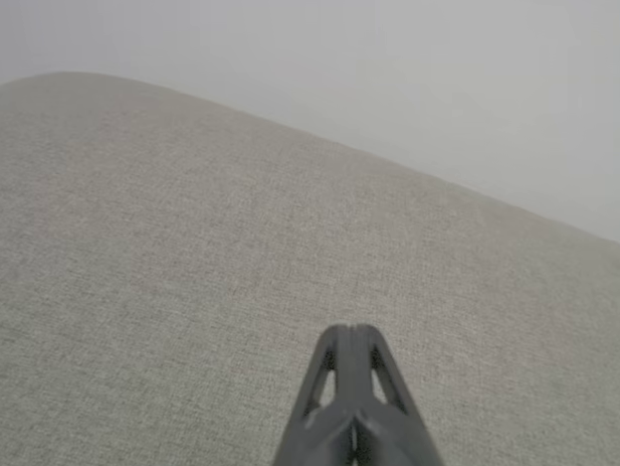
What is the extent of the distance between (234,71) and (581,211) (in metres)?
0.501

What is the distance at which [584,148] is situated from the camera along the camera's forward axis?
622mm

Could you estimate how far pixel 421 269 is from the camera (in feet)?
1.048

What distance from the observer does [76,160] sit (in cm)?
34.7

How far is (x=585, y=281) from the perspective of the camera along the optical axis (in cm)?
36.2

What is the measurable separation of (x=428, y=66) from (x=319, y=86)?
5.33 inches

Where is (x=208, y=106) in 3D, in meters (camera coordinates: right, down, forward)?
(-0.098, -0.124, 0.505)

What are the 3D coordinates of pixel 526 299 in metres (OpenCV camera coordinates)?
(0.145, 0.044, 0.320)

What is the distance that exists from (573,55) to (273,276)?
0.494 metres

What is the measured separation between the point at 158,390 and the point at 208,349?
2.9 centimetres

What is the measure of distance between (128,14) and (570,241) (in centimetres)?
55.5

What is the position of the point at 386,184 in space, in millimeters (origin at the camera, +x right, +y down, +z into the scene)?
(66, -42, 426)

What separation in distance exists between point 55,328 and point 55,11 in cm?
54.8

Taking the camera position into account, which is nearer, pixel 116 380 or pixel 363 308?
pixel 116 380

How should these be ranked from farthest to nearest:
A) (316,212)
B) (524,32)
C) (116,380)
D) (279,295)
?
(524,32) → (316,212) → (279,295) → (116,380)

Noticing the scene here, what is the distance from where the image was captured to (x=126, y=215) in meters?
0.300

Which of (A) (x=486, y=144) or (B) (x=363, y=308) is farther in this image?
(A) (x=486, y=144)

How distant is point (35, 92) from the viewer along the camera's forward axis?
44.3 cm

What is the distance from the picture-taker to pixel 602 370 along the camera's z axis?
0.913ft

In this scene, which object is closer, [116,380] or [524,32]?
[116,380]

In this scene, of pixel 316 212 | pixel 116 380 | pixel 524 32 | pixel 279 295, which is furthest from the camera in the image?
pixel 524 32

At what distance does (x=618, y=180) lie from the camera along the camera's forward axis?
637 millimetres

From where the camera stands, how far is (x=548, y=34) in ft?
1.838
